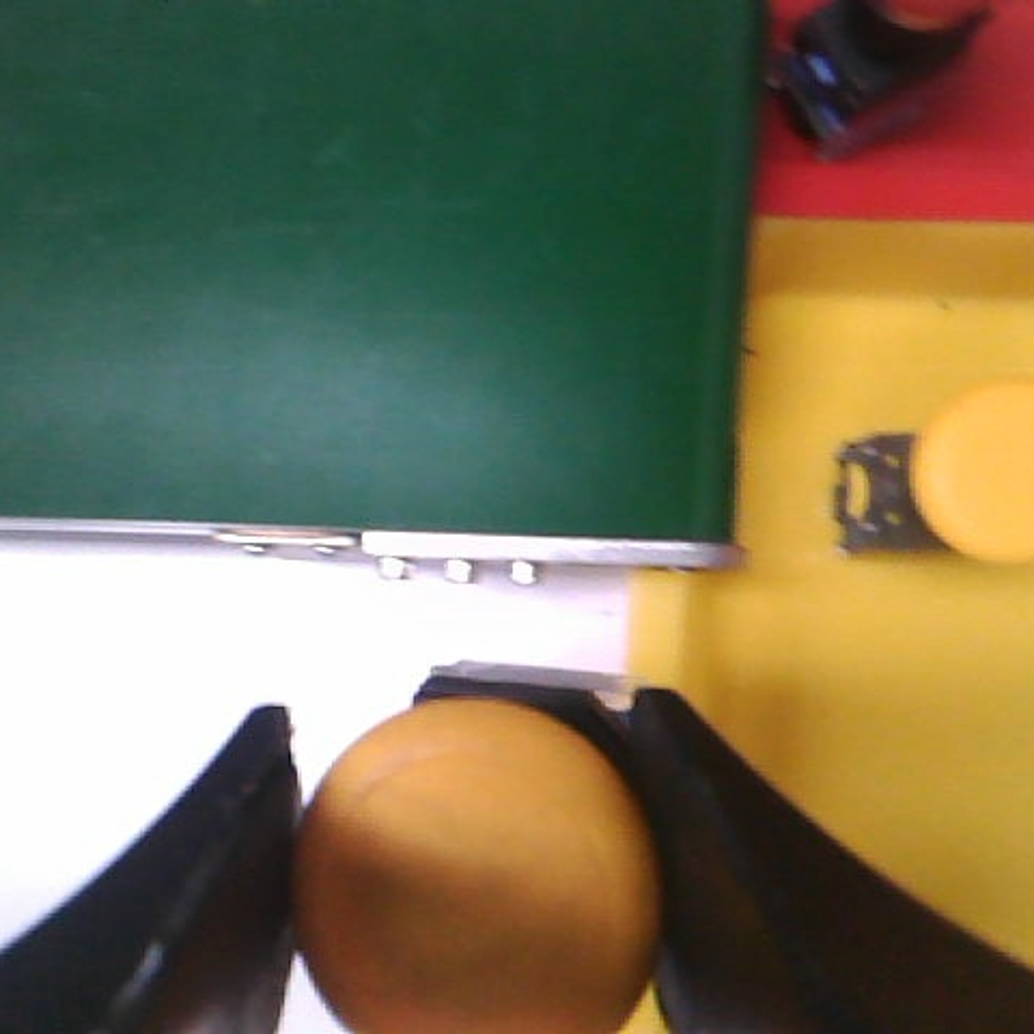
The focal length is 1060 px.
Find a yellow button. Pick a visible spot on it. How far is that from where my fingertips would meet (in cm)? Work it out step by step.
Where the fingertips would meet: at (482, 782), depth ~ 11.7 cm
Yellow button: at (1013, 468), depth ~ 20.8 cm
Ahead = object depth - fingertip depth = 20.8 - 11.7 = 9.1 cm
Right of the fingertips ~ 10.6 cm
Down from the fingertips ~ -3.6 cm
Distance = sqrt(ahead**2 + right**2 + down**2) = sqrt(9.1**2 + 10.6**2 + (-3.6)**2) = 14.4 cm
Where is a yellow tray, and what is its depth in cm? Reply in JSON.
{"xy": [946, 705], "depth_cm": 27.6}
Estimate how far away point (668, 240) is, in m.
0.229
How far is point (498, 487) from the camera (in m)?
0.225
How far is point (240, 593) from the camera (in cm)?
29.9
